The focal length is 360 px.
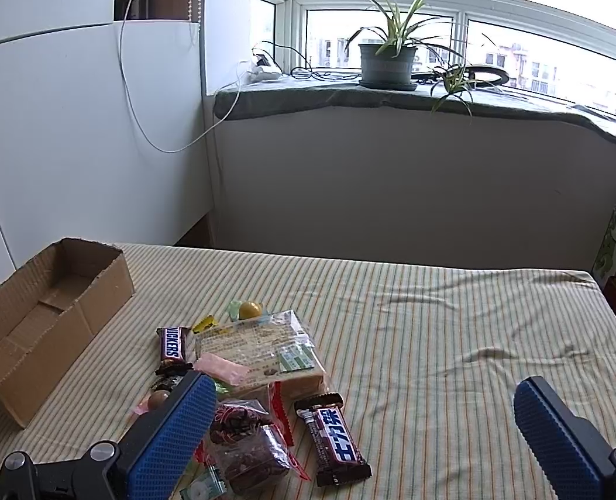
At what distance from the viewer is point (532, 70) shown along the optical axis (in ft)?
3.941

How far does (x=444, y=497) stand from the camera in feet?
0.672

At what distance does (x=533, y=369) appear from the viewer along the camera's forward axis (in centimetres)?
30.1

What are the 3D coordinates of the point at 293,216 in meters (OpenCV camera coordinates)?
(-0.039, -0.089, 0.942)

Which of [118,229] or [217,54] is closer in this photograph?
[118,229]

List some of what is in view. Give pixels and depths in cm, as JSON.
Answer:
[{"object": "dark windowsill", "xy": [361, 95], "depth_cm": 75.7}, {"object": "potted plant", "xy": [390, 57], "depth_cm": 75.5}, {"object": "striped cloth", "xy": [448, 372], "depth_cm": 31.5}]

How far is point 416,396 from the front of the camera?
0.296 meters

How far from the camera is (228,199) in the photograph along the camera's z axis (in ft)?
3.206

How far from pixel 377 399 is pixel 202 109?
2.712ft

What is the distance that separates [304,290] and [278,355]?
14.8 cm

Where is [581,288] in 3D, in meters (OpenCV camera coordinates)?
(0.381, 0.049, 0.399)

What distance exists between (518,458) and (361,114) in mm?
737

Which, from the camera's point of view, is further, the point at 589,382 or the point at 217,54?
the point at 217,54

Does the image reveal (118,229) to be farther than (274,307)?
Yes

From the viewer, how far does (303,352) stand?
304 mm

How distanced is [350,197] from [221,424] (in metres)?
0.706

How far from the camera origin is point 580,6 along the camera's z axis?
3.178 feet

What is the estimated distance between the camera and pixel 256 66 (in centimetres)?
106.5
